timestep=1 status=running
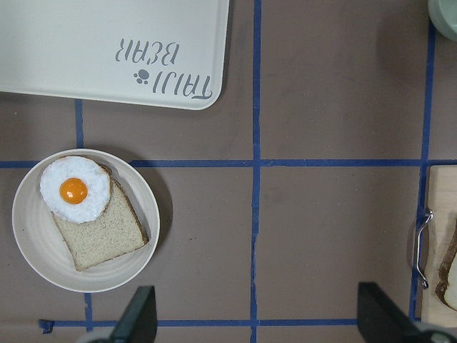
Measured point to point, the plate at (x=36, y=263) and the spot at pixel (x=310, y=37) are 19.0 inches apart.
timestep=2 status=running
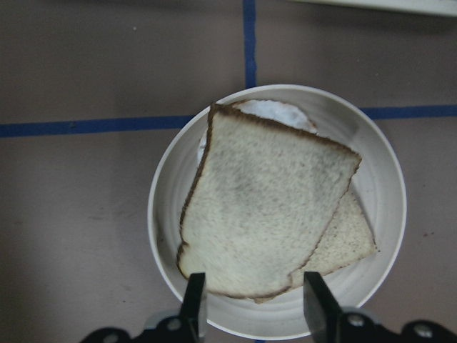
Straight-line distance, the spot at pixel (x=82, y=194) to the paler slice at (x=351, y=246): 8.5 inches.
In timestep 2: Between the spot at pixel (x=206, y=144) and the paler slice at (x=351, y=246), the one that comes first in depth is the spot at pixel (x=206, y=144).
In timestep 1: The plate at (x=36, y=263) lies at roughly 17.9 inches from the camera.
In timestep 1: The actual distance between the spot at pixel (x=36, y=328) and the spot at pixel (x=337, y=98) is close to 21.6 inches.
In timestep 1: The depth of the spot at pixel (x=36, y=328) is 19.3 inches.
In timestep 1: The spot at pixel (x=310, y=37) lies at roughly 17.4 inches from the camera.
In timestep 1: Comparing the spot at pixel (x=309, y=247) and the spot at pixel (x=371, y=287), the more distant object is the spot at pixel (x=309, y=247).
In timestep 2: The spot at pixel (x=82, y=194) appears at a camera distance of 10.2 inches.
